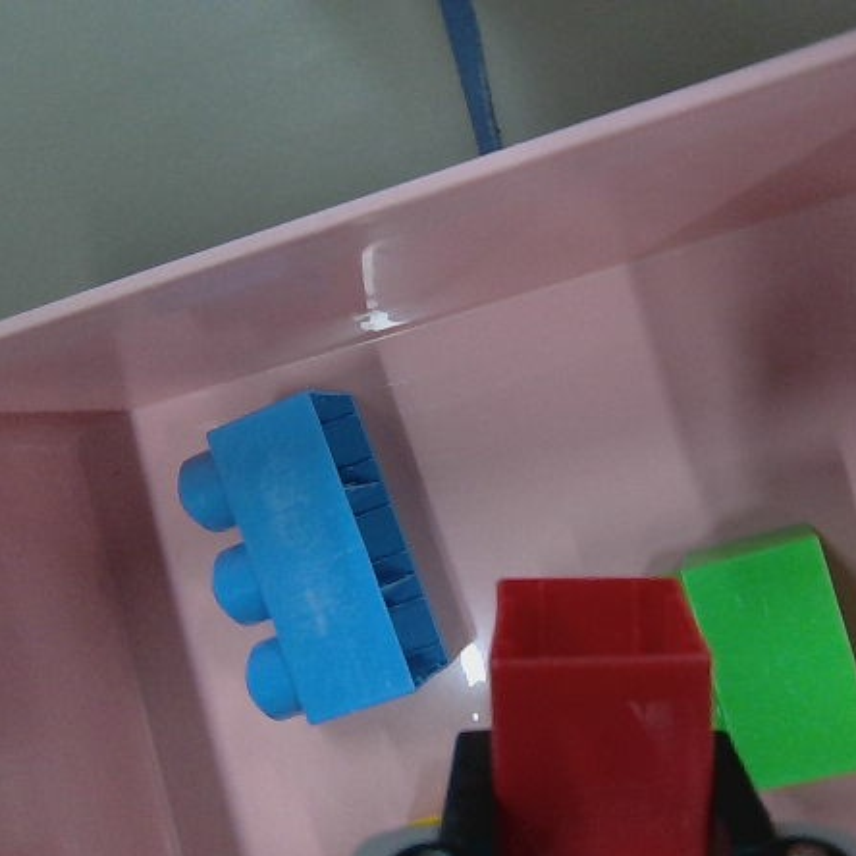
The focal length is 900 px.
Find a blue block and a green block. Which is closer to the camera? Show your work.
Blue block: at (288, 473), depth ≈ 27.0 cm
Green block: at (789, 695), depth ≈ 24.0 cm
Comparison: 24.0 < 27.0
Closer to the camera: green block
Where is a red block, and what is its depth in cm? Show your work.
Position in the image: (602, 664)
Endpoints: (494, 732), (710, 732)
Span in pixels = 710 - 494 = 216 px
True span ≈ 3.1 cm
Depth = focal length * true span / span in pixels = 900 * 3.1 / 216 = 12.9 cm
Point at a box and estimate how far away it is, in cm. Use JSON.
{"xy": [820, 288], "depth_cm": 26.5}
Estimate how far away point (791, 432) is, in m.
0.269
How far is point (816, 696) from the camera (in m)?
0.238
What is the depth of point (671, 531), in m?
0.278
